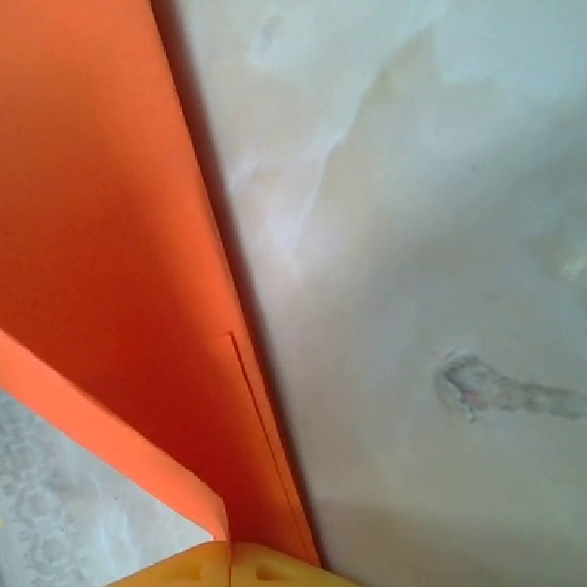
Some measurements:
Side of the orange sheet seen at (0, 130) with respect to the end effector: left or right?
Left.

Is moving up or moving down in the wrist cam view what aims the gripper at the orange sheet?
Up.

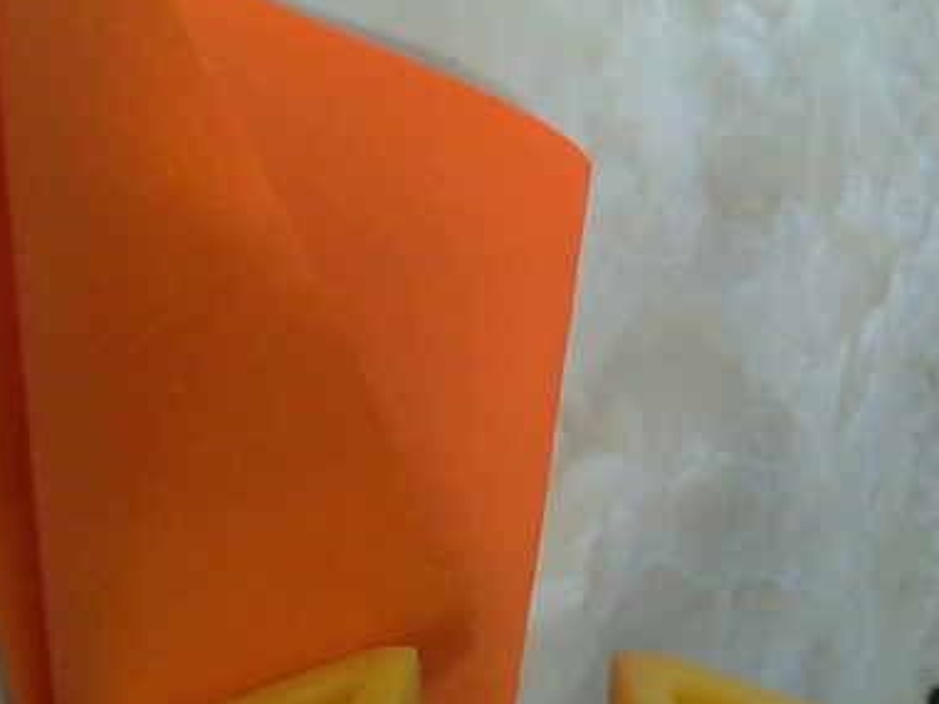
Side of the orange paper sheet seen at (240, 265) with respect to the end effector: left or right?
Left.

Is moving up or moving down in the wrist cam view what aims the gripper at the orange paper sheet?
Up.

